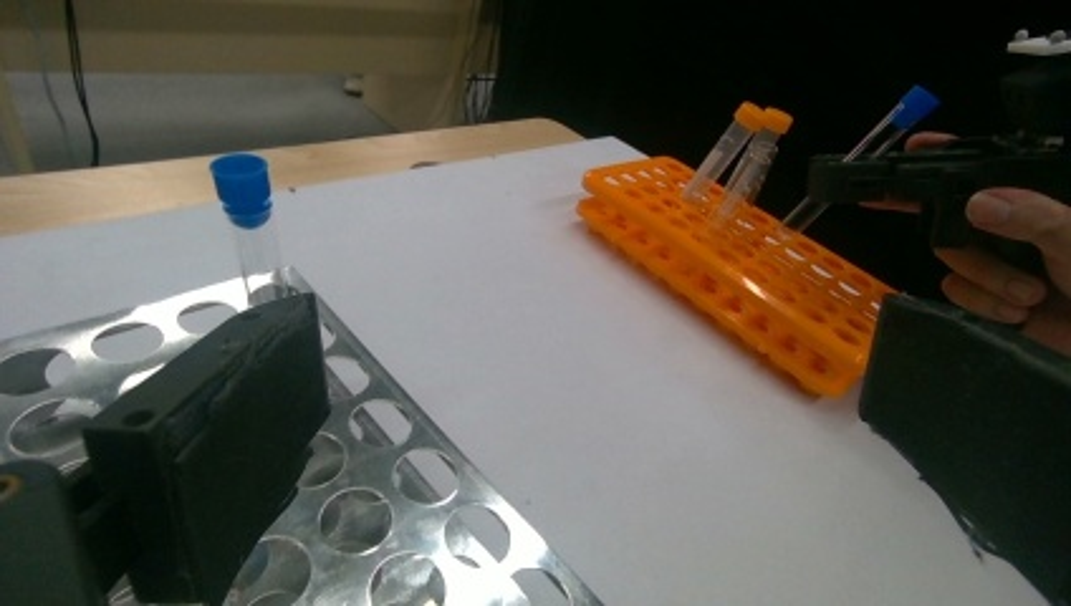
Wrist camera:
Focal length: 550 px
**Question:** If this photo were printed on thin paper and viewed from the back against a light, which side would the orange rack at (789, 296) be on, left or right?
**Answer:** left

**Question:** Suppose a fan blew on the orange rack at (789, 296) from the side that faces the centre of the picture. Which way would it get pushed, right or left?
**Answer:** right

